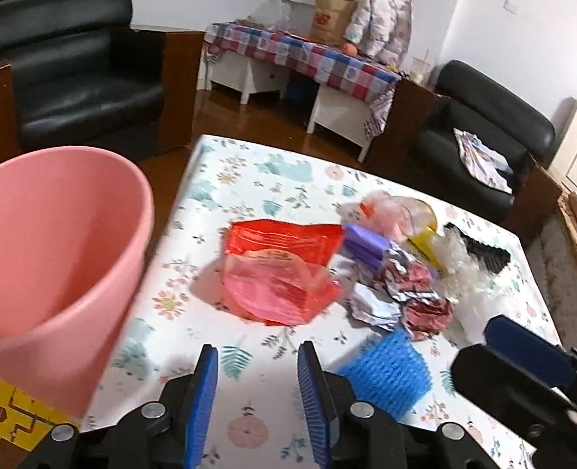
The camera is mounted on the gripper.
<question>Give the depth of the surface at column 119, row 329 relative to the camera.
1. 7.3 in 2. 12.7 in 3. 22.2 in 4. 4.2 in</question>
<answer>1</answer>
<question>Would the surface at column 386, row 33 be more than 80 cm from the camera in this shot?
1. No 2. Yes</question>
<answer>2</answer>
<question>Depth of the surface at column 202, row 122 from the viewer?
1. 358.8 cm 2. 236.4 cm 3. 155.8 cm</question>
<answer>3</answer>
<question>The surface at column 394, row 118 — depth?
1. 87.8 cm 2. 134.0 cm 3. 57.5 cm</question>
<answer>2</answer>
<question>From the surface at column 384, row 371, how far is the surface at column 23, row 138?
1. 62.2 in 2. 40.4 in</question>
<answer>2</answer>
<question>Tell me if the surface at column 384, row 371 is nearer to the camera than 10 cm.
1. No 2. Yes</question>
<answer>1</answer>
